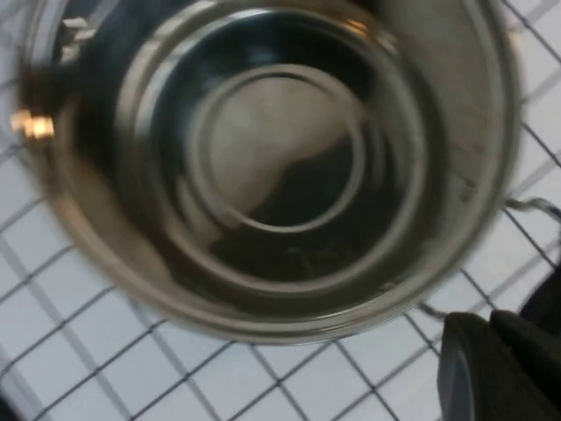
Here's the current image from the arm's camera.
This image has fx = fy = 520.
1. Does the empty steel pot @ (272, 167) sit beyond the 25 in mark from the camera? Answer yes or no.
no
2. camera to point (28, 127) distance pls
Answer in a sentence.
The range from the camera to point (28, 127) is 10.3 in.
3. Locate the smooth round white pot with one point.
I'd need a view that shows the smooth round white pot, and this one doesn't.
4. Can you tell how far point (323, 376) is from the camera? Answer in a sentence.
Point (323, 376) lies at roughly 14.1 in from the camera.
